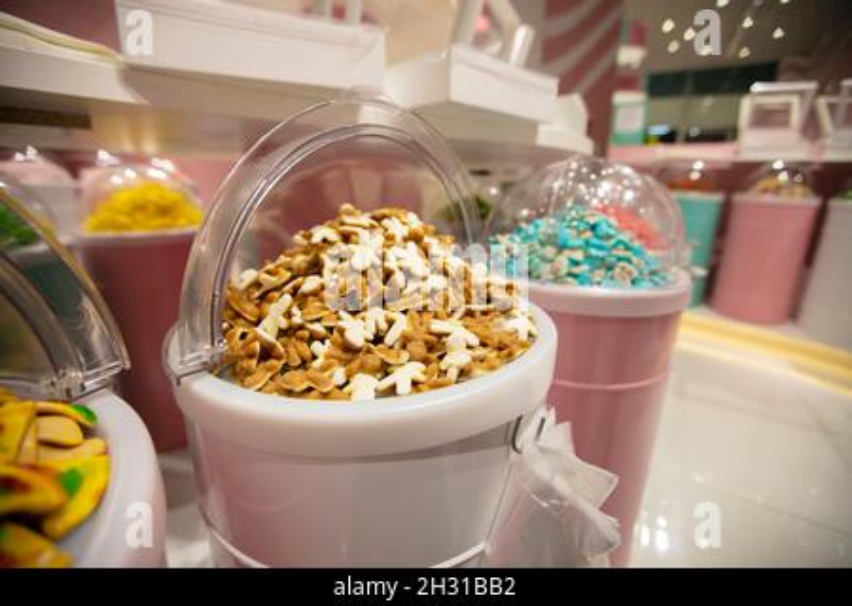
is the candy container at pixel (351,351) thinner than 12 inches across
no

Camera distance of the pink candy bucket at pixel (614,377), in inches? No need to be exact. Leave out the unit.
30

Distance from camera: which is greater, the white plastic bin at pixel (356,468) or the candy container at pixel (351,351)?
candy container

